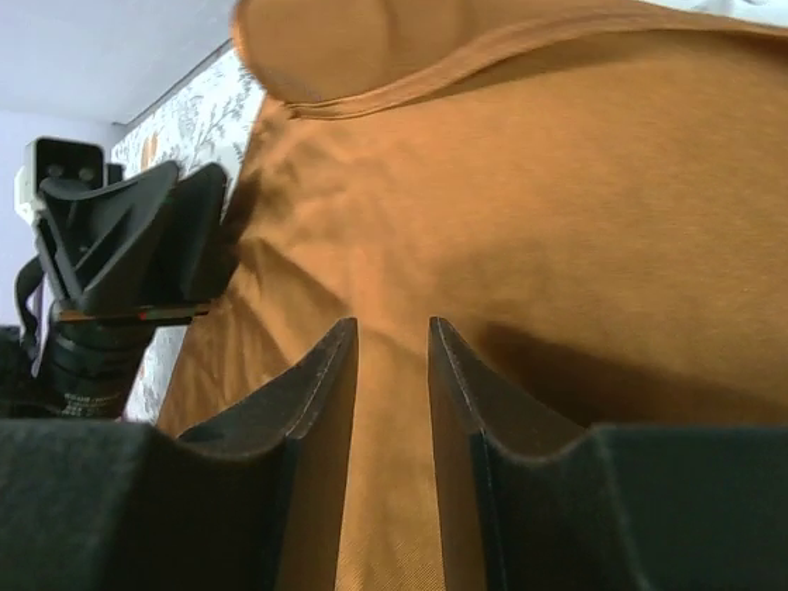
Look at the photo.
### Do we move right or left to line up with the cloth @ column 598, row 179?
right

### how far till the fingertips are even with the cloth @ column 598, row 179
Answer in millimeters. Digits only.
11

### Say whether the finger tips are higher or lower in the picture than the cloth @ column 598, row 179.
lower

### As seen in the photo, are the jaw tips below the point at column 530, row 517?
no

